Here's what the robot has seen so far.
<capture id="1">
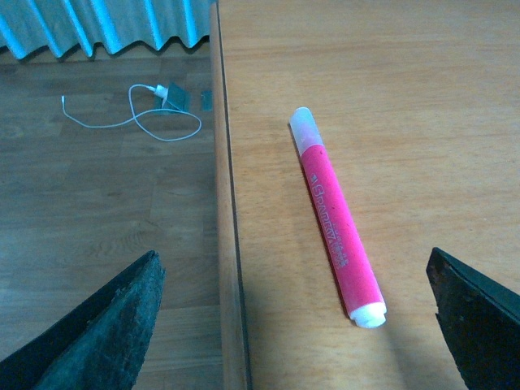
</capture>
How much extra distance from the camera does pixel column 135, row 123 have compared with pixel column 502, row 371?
95.3 cm
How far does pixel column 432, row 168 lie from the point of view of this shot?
19.8 cm
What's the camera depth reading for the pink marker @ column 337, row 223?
15.7 cm
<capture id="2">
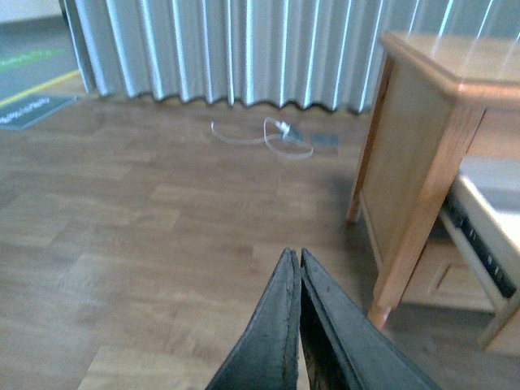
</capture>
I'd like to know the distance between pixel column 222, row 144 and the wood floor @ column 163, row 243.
62.9 cm
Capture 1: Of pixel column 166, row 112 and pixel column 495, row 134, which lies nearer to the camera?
pixel column 495, row 134
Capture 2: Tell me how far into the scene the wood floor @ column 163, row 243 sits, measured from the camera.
89.4 cm
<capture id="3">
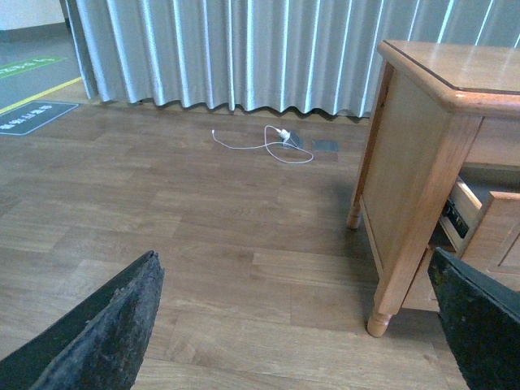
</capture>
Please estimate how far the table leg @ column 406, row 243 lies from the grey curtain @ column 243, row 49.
140.5 cm
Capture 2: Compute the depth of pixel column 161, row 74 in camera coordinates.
174.0 cm
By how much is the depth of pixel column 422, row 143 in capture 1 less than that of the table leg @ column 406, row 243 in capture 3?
30.5 cm
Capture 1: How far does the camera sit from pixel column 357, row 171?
19.6 cm
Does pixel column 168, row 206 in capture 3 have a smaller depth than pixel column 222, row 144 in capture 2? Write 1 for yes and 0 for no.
1
